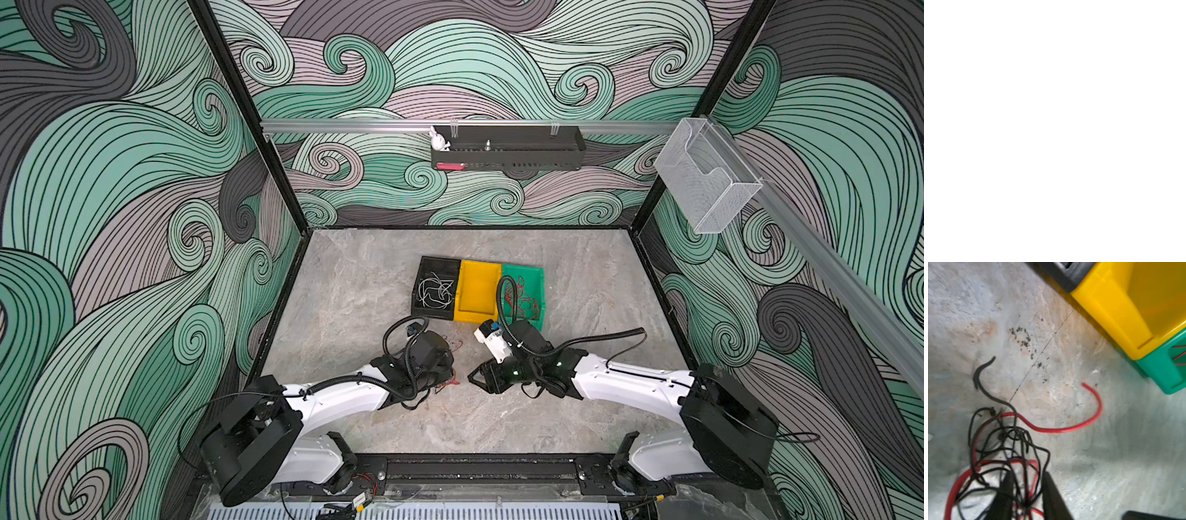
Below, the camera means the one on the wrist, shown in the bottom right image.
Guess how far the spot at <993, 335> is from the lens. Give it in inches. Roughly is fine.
4
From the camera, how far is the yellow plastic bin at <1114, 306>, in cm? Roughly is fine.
15
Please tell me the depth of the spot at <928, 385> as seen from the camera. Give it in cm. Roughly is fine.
8
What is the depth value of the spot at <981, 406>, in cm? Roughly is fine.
10
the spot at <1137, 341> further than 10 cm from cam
yes
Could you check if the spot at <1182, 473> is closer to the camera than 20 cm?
no
